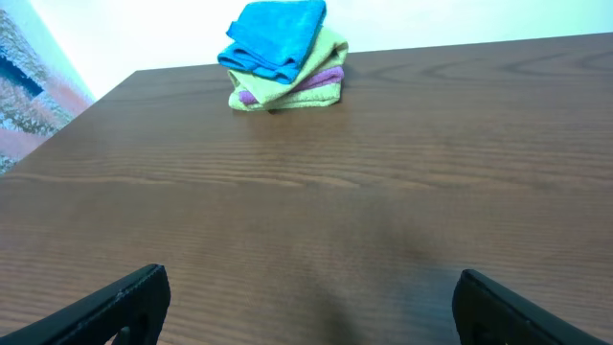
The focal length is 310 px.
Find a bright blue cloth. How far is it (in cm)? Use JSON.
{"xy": [273, 33], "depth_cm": 42.9}
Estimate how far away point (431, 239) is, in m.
0.264
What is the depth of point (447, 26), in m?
0.544
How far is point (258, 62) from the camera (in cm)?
40.4
